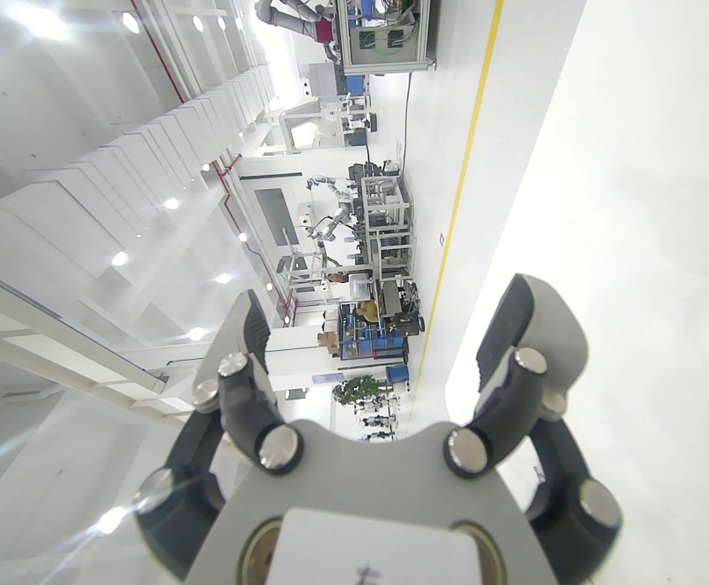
Depth to the spot at pixel (653, 97), please.

Approximately 0.18 metres.

Give me the depth of the spot at pixel (272, 164).

Approximately 6.23 metres.

Judging from the image, how far is the spot at pixel (108, 483) from the spot at pixel (180, 340)?

Approximately 2.32 metres.

Between the spot at pixel (108, 483) and the spot at pixel (332, 169), what's closest to the camera?

The spot at pixel (108, 483).

Would you say the spot at pixel (412, 211) sits under 8 metres away from the camera? Answer yes or no.

Yes.

